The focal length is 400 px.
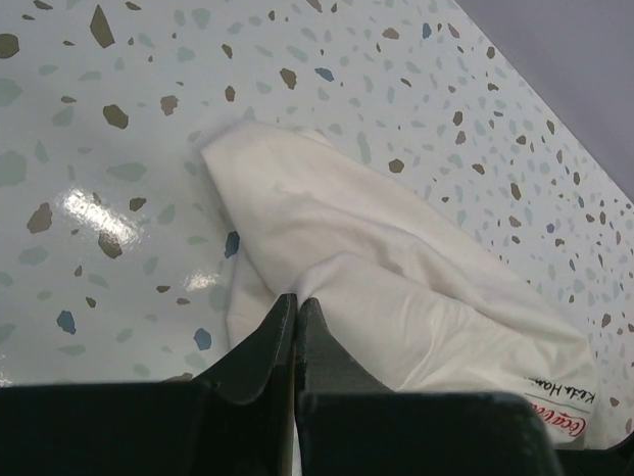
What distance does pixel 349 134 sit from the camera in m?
0.371

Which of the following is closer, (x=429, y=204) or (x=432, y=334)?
(x=432, y=334)

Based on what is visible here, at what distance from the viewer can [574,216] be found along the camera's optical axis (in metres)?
0.509

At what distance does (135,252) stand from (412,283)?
214 millimetres

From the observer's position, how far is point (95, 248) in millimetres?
265

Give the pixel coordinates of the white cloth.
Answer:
(340, 288)

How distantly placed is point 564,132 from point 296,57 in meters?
0.390

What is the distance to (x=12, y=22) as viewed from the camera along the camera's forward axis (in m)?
0.265

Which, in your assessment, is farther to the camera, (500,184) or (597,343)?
(597,343)

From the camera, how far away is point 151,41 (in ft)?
0.995

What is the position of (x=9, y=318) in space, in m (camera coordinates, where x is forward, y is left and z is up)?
(0.239, 0.186, -0.048)

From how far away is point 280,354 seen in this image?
0.296ft

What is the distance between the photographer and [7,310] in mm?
240

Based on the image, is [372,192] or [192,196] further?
[372,192]

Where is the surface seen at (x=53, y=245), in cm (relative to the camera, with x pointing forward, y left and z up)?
(25.5, 17.0, -0.5)

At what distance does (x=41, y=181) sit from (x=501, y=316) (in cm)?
38.3

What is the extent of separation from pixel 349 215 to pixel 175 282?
14.3 centimetres

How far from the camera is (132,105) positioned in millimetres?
290
